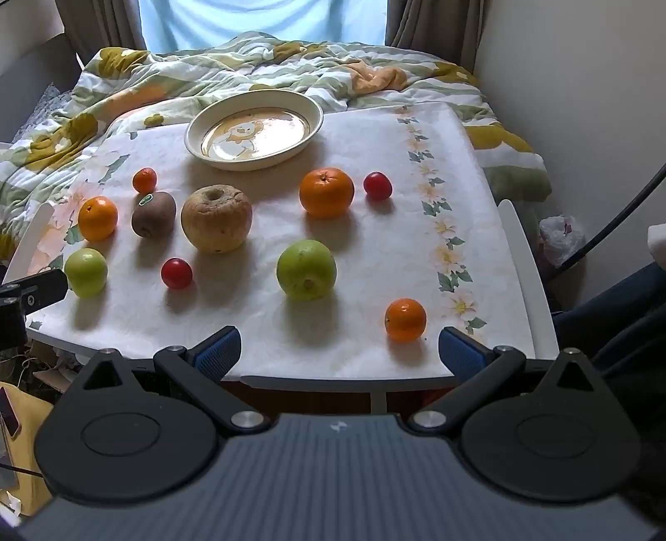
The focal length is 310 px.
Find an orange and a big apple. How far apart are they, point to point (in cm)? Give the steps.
Orange: at (327, 192), depth ≈ 30.7 cm
Big apple: at (217, 224), depth ≈ 26.3 cm
Difference across the image ≈ 10.4 cm
Depth difference = 30.7 − 26.3 = 4.4 cm
Total distance = √(difference across the image² + depth difference²) = √(10.4² + 4.4²) = 11.3 cm
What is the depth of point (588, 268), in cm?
63.6
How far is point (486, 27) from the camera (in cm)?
96.1
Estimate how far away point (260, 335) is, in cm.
25.8
